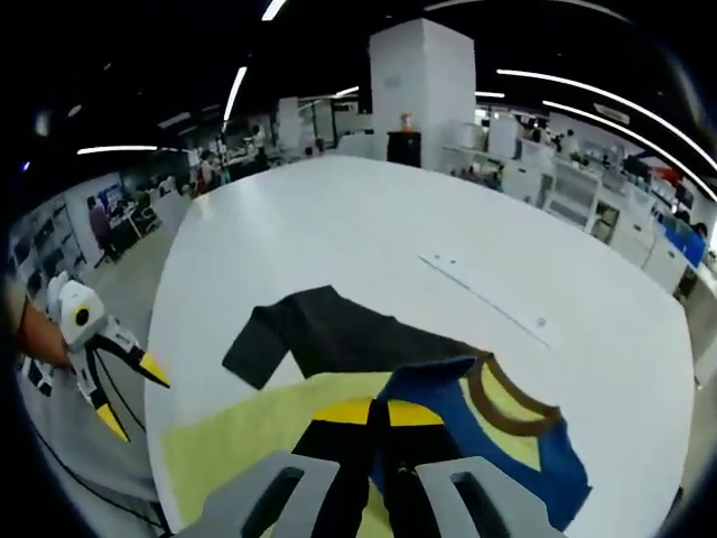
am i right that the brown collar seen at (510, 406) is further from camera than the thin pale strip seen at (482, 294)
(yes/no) No.
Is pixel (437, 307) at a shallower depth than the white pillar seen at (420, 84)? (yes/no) Yes.
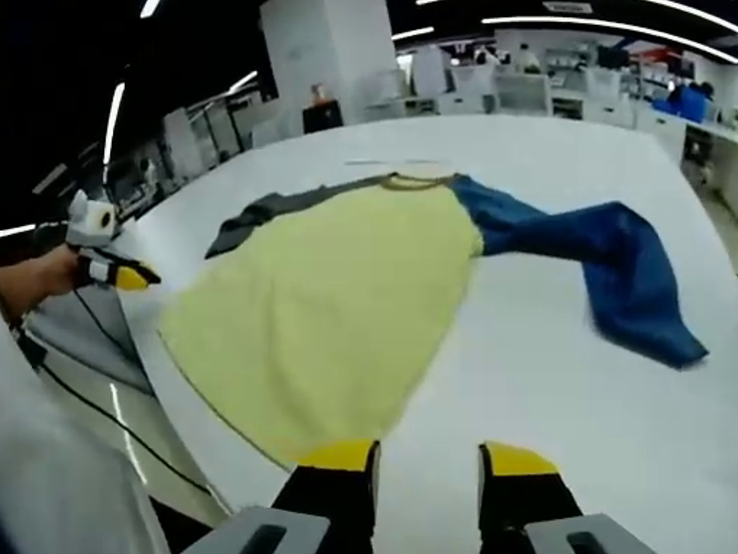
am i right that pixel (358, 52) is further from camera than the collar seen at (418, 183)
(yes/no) Yes.
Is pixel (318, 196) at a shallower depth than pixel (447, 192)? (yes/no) No.
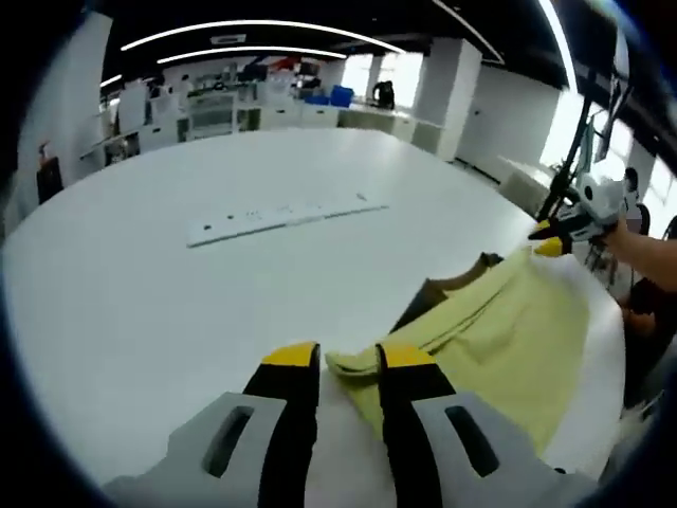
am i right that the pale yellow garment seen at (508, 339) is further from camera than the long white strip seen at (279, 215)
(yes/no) No.
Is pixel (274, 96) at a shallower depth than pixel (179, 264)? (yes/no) No.
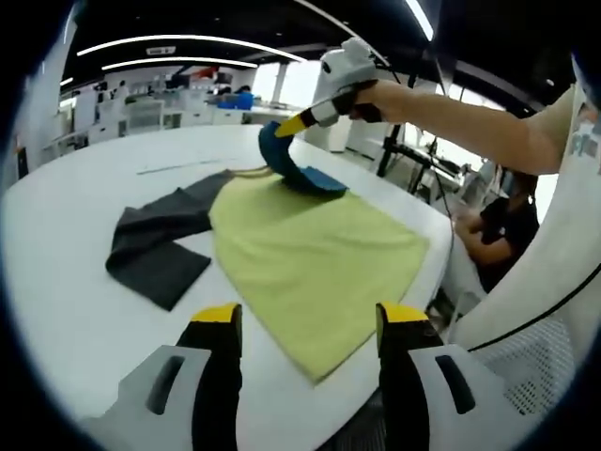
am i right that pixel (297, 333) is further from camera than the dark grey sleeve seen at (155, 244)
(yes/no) No.
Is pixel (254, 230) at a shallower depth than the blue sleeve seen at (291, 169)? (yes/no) Yes.
